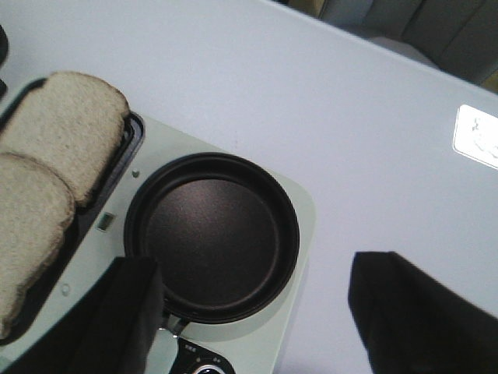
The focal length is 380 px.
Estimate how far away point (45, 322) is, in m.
0.32
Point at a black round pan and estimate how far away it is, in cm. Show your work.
Pixel: (212, 234)
Edges: (162, 166), (266, 305)
Size in pixels = √((266 - 162)² + (305 - 166)²) = 174 px
True size ≈ 16.2 cm
Depth = focal length × true size / size in pixels = 380 × 16.2 / 174 = 35.4 cm
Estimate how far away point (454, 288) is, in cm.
46.2
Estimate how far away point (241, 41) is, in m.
0.57
